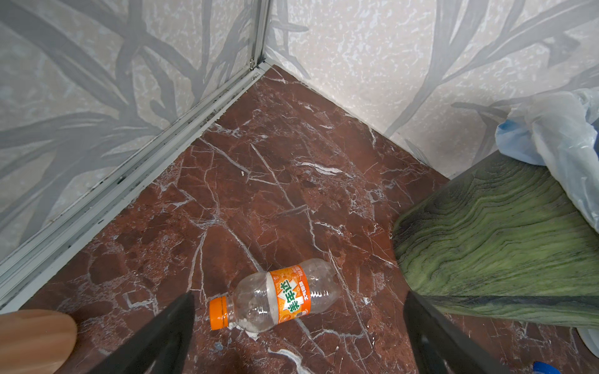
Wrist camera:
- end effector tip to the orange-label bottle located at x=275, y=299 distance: 0.167 m.
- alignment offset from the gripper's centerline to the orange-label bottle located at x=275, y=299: 0.024 m to the left, then 0.131 m down.
